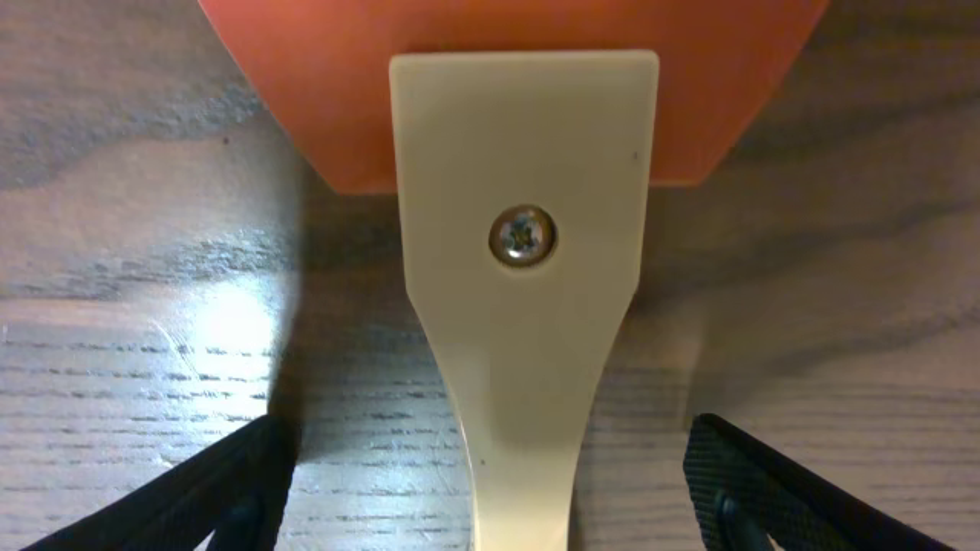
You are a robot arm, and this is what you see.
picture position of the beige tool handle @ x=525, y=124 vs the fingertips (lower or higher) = higher
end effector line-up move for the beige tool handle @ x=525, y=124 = right 5 millimetres; up 63 millimetres
